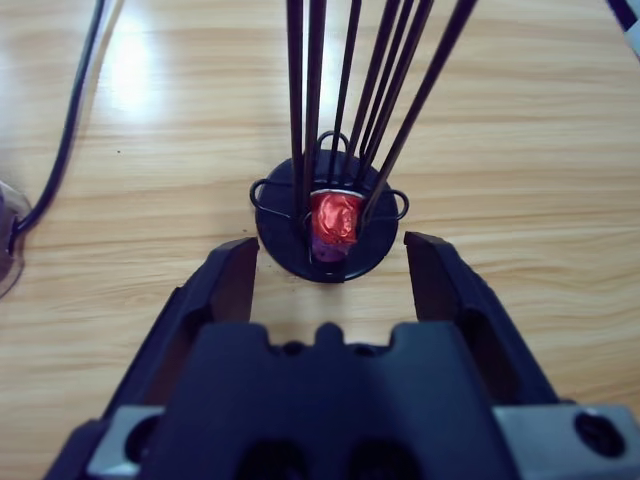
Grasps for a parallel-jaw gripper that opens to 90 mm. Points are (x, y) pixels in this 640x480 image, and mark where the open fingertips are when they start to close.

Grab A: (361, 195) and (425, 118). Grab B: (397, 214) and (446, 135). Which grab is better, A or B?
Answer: A

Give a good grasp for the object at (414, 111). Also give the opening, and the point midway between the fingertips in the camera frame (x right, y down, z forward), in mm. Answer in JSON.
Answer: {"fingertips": [[365, 144], [418, 168]], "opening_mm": 27, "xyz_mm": [30, -46, 139]}

